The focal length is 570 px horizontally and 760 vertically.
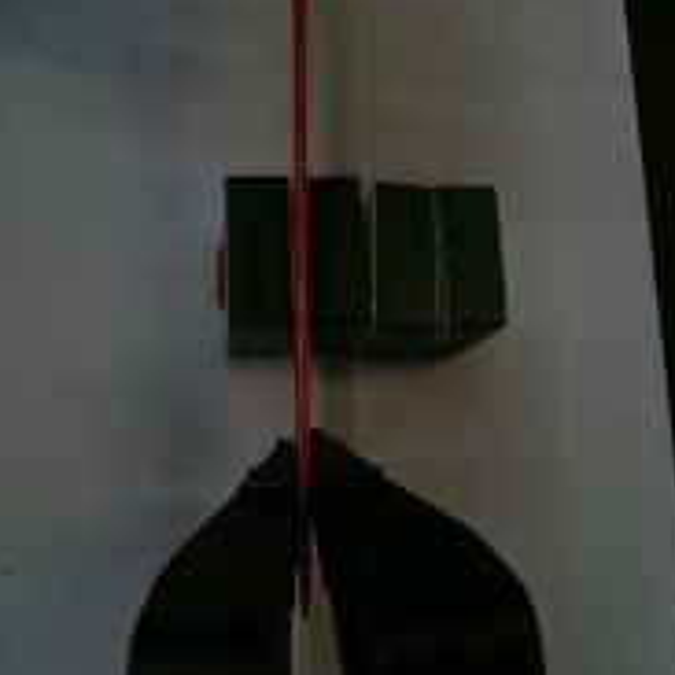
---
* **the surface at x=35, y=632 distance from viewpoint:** 16.9 cm
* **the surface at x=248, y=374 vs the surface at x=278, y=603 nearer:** the surface at x=278, y=603
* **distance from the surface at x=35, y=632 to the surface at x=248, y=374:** 9.3 cm
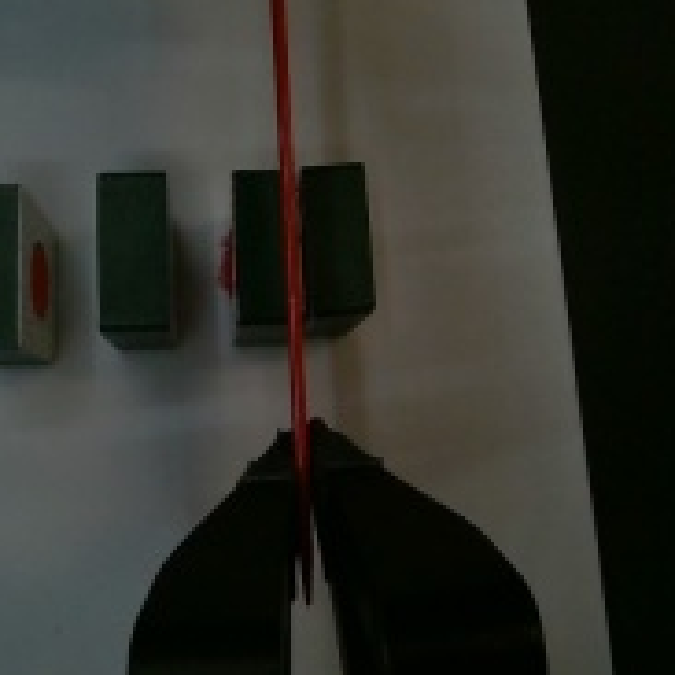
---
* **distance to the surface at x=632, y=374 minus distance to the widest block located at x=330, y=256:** 4.7 cm
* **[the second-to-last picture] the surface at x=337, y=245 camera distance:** 17.5 cm
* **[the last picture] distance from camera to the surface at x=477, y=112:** 22.3 cm
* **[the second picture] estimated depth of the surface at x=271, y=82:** 21.3 cm
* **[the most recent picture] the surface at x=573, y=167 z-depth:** 22.6 cm
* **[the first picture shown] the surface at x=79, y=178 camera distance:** 20.1 cm
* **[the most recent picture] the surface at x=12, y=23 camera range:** 20.2 cm
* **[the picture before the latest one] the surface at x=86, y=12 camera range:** 21.5 cm
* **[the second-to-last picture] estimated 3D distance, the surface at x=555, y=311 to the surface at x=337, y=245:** 9.6 cm
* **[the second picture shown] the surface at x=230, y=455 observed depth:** 19.3 cm
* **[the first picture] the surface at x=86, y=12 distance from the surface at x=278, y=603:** 20.5 cm
